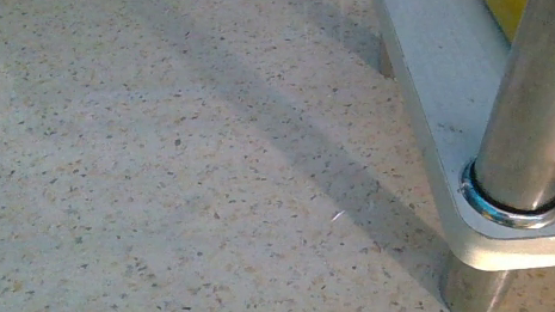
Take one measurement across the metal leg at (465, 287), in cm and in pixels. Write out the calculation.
Actual size ≈ 2.4 cm
Edges: (440, 281), (503, 298)
Size in pixels = √((503 - 440)² + (298 - 281)²) = 65 px
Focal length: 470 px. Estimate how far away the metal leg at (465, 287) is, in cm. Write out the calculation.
Depth = focal length × actual size / size in pixels = 470 × 2.4 / 65 = 17.4 cm
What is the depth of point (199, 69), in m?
0.291
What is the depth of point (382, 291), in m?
0.187
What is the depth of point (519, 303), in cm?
18.3
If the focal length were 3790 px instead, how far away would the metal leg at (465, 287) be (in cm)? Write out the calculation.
Depth = focal length × actual size / size in pixels = 3790 × 2.4 / 65 = 139.9 cm
